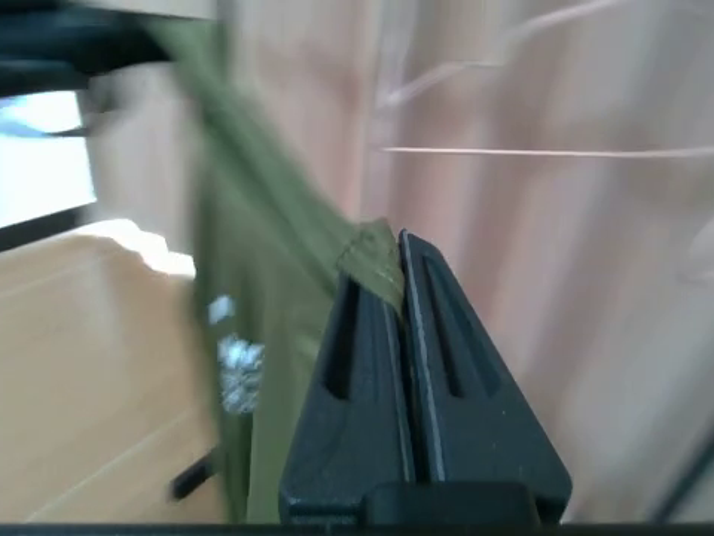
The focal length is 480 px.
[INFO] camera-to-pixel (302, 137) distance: 907 mm
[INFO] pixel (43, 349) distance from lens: 1336 mm
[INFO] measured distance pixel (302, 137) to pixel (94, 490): 856 mm
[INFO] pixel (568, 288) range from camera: 783 mm
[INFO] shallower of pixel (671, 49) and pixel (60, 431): pixel (671, 49)
